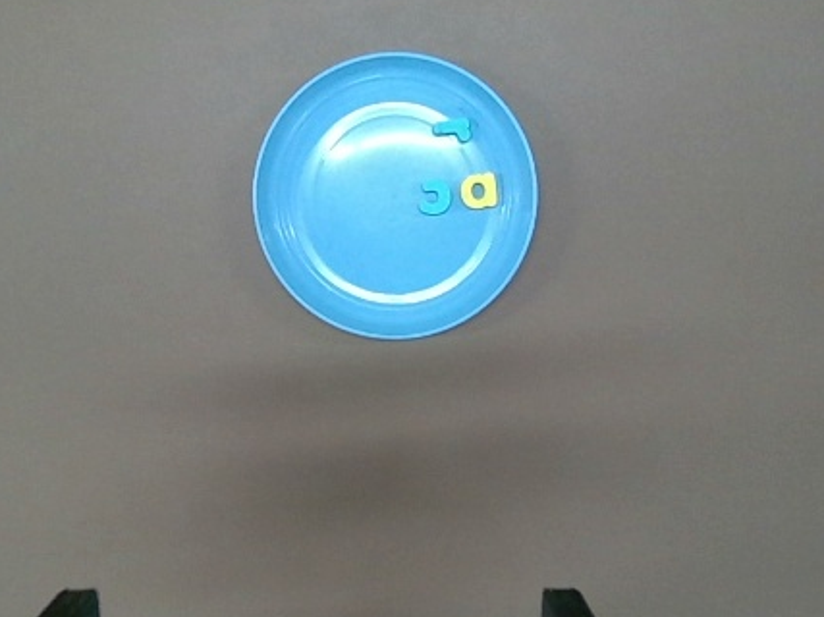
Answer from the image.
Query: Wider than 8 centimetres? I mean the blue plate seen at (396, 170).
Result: Yes
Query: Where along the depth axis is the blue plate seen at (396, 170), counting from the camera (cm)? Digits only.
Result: 53.6
